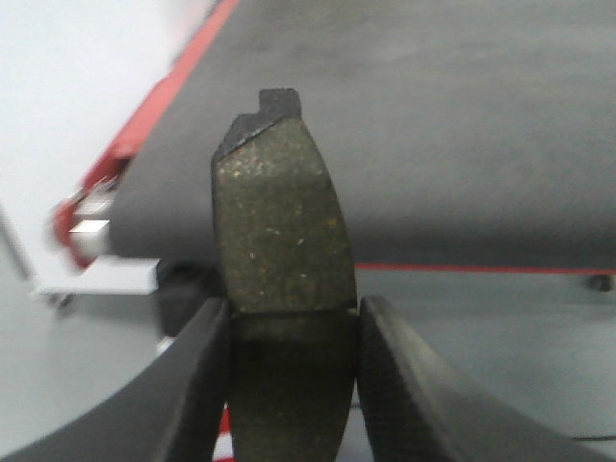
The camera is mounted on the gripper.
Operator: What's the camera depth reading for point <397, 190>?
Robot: About 53.6 cm.
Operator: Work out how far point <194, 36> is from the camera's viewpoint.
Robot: About 96.6 cm.
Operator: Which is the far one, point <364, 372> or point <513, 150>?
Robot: Point <513, 150>, it's more distant.
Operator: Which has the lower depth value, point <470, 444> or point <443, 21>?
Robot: Looks like point <470, 444>.
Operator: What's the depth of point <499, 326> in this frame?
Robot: About 136.5 cm.
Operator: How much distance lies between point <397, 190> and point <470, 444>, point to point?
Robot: Estimated: 48.3 cm.
